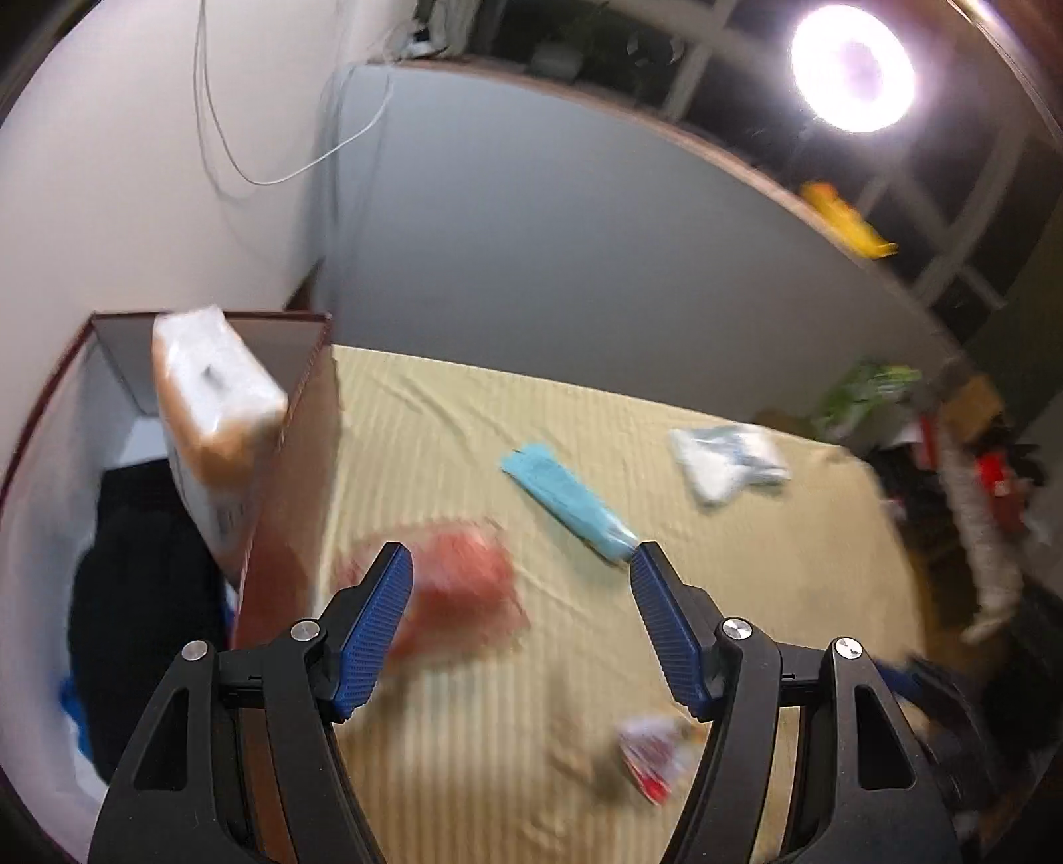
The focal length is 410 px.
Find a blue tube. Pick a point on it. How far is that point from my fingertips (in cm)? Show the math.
Where the fingertips would meet: pixel (524, 549), depth ≈ 13.1 cm
Blue tube: pixel (565, 501), depth ≈ 25.8 cm
Ahead = object depth - fingertip depth = 25.8 - 13.1 = 12.7 cm
Right of the fingertips ≈ 2.6 cm
Down from the fingertips ≈ 0.2 cm
Straight-line distance = √(ahead² + right² + down²) = √(12.7² + 2.6² + 0.2²) = 13.0 cm
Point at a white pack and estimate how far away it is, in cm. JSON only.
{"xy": [727, 458], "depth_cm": 32.5}
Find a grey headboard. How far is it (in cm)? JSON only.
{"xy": [565, 232], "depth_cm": 53.3}
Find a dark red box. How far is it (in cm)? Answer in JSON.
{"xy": [291, 479], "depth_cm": 15.5}
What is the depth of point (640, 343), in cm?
70.2
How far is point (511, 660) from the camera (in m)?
0.205
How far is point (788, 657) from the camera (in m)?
0.064
